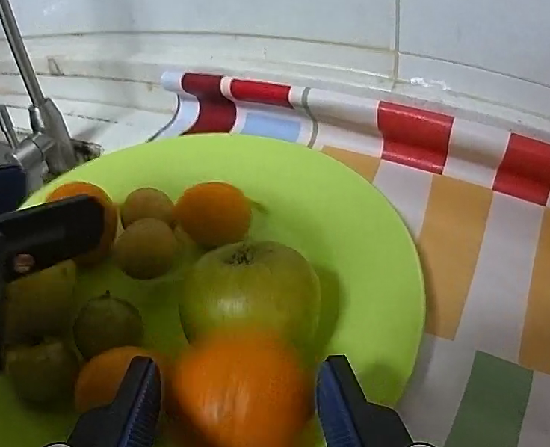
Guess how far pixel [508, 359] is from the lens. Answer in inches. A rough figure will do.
approx. 7 inches
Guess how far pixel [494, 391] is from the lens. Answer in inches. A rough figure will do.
approx. 6 inches
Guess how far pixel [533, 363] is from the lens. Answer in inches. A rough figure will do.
approx. 7 inches
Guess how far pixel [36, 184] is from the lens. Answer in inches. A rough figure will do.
approx. 13 inches
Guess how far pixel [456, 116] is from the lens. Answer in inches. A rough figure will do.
approx. 9 inches
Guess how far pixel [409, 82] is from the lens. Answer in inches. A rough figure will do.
approx. 10 inches
